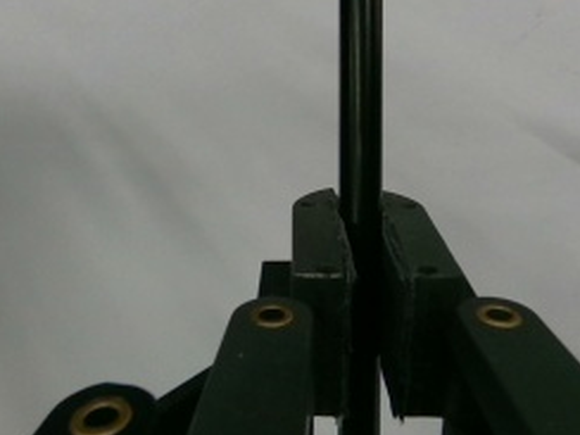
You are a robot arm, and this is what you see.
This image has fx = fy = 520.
Out of the surface at column 571, row 77 and the surface at column 276, row 193, which is closer in? the surface at column 276, row 193
How far from the camera would you say the surface at column 43, row 398 is, in metres? 0.178m
From this vantage point, how far off is the surface at column 412, row 345, in metres? 0.073m
How long would a straight line from the surface at column 143, row 139 to the surface at column 571, row 77 be, in metres? 0.235m
I need to know: is the surface at column 459, row 236 nearer the camera than the surface at column 143, row 139 is? True or false? true
Could you estimate how far the surface at column 139, row 134 is from the camera, in metres? 0.260m
Estimate the real-world distance between the surface at column 412, row 345 and the surface at column 459, row 236. Report lengths in metres. 0.152m
